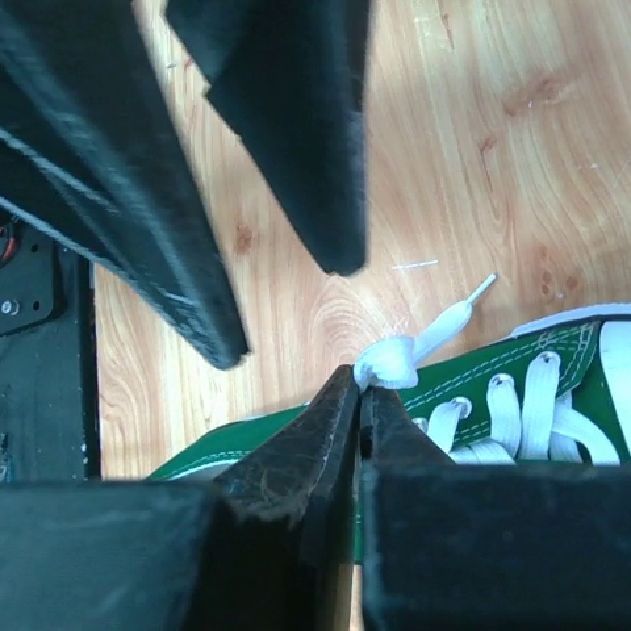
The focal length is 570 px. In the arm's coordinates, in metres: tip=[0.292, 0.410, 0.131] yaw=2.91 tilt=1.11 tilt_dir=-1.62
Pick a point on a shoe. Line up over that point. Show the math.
Shoe: at (618, 384)
Where the gripper would land: (436, 394)
Offset right in the image ≈ 0.065 m
Offset up in the image ≈ 0.001 m
Image right, in the arm's axes = (cos(yaw), sin(yaw)) = (cos(2.91), sin(2.91)) = (-0.973, 0.230)
Image up, in the arm's axes = (-sin(yaw), cos(yaw)) = (-0.230, -0.973)
Move = offset right · image right + offset up · image up = 0.065 · (-0.973, 0.230) + 0.001 · (-0.230, -0.973) = (-0.063, 0.014) m
New position = tip + move = (0.292, 0.410) + (-0.063, 0.014) = (0.229, 0.424) m
Distance to move = √((-0.063)² + 0.014²) = 0.065 m
Already lined up (within 0.02 m)? 0.065 ≥ 0.02, so no
